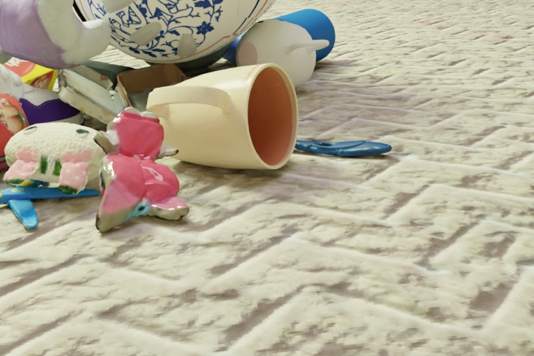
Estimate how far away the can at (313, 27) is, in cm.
93.9
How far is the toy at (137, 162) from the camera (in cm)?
49.4
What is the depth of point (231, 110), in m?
0.510
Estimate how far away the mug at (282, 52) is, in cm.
79.7
